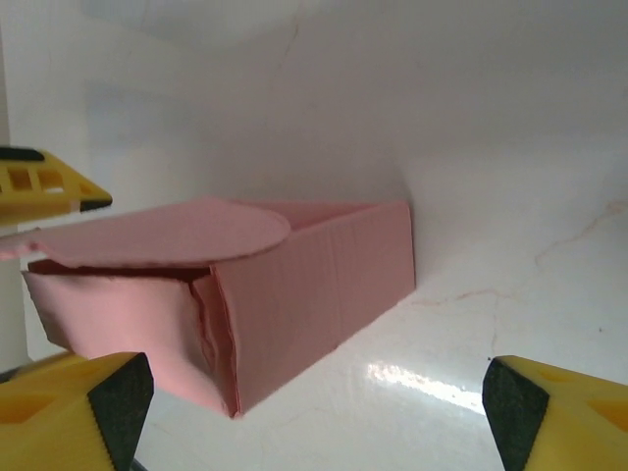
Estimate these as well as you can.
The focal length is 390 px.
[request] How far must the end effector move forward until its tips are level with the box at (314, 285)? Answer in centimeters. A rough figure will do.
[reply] 3 centimeters
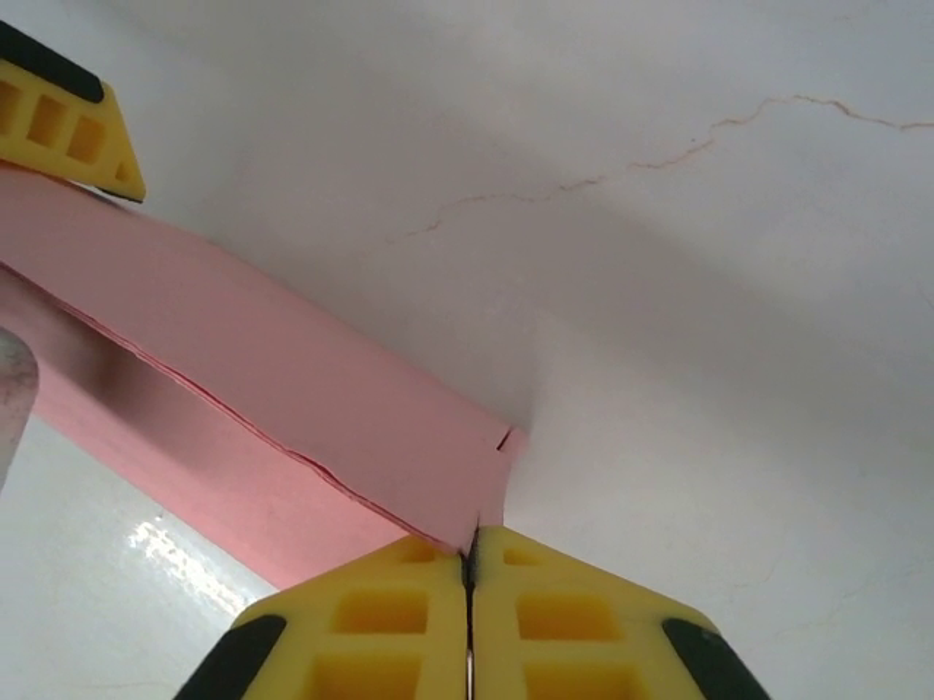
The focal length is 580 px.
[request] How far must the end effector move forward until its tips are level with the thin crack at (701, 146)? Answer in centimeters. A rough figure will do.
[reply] 16 centimeters
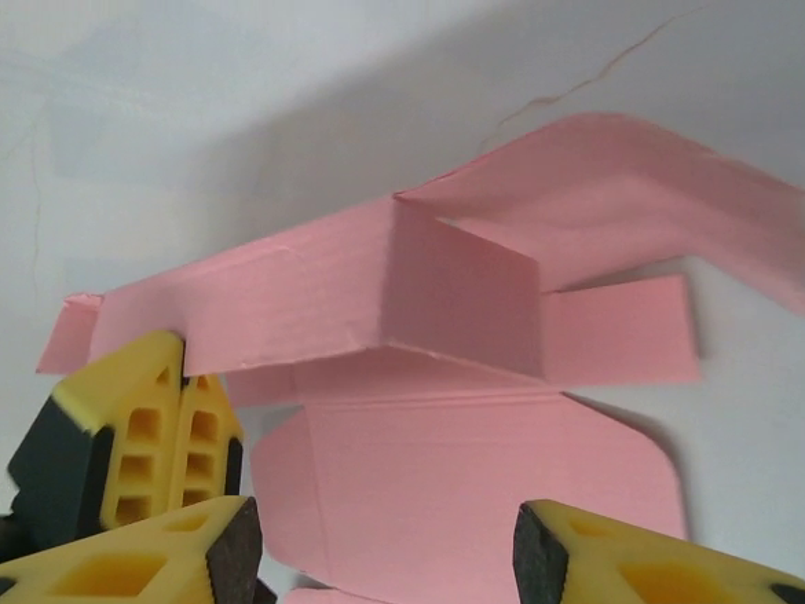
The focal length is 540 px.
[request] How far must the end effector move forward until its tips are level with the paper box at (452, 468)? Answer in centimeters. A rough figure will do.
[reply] 12 centimeters
